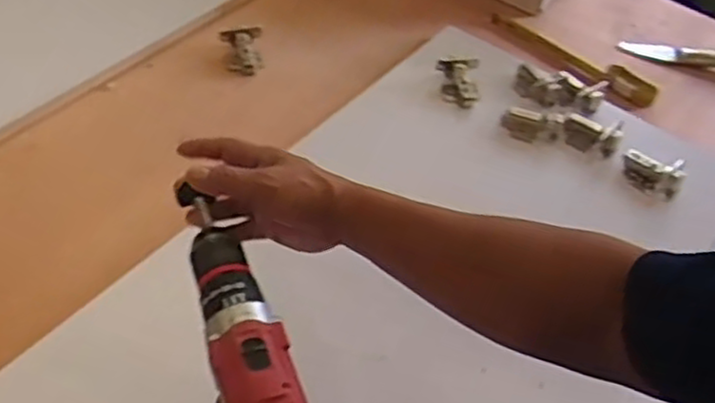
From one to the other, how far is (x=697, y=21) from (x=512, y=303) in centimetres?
91.3

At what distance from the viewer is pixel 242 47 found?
1073 millimetres

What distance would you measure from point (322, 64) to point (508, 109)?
28.0 centimetres

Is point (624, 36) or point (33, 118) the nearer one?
point (33, 118)

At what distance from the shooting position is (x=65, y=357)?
73.6cm

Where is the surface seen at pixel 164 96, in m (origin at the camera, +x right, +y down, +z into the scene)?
(-0.255, -0.138, 1.005)

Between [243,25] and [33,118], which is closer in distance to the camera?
[33,118]

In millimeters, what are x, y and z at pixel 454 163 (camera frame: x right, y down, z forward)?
(129, -50, 1023)

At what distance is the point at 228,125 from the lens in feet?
3.340

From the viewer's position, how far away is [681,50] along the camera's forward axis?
1182 mm

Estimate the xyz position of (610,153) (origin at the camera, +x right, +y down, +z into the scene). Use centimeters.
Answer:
(32.7, -6.2, 98.5)

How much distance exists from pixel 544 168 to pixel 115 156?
55.0 centimetres

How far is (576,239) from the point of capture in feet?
1.710

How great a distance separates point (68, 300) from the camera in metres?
0.863

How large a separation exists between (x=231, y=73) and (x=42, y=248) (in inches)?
13.70

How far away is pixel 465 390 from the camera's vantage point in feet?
2.514

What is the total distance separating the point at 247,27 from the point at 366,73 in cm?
18.3

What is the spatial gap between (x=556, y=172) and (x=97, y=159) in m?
0.586

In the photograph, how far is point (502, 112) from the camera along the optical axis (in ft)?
3.364

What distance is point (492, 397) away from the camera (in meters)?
0.765

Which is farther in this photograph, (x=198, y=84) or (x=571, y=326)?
(x=198, y=84)

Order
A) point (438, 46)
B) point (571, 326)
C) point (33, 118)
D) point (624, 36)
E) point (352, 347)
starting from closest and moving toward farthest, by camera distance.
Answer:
point (571, 326), point (352, 347), point (33, 118), point (438, 46), point (624, 36)

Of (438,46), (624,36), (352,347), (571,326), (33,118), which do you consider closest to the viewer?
(571,326)
